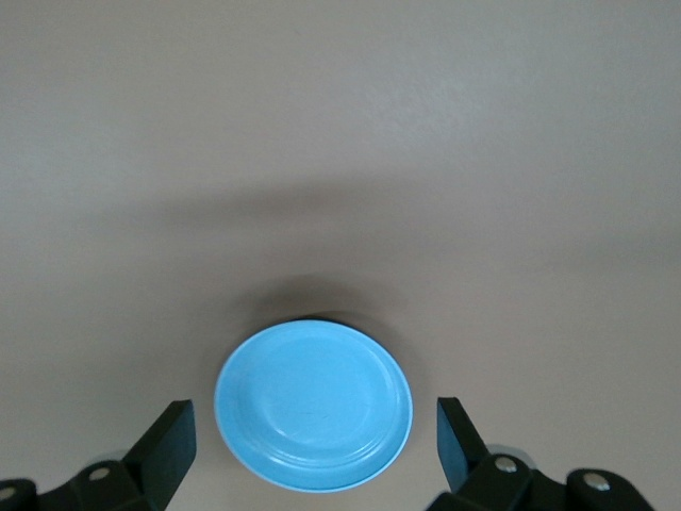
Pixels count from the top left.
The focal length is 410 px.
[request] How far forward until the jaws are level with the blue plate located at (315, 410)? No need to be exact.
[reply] Along the gripper's pointing direction, the blue plate located at (315, 410) lies ahead of the fingertips by 0.26 m.
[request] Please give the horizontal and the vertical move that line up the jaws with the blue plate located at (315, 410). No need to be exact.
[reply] The alignment correction needed for the blue plate located at (315, 410) in the gripper's frame is 0.02 m left and 0.13 m down.
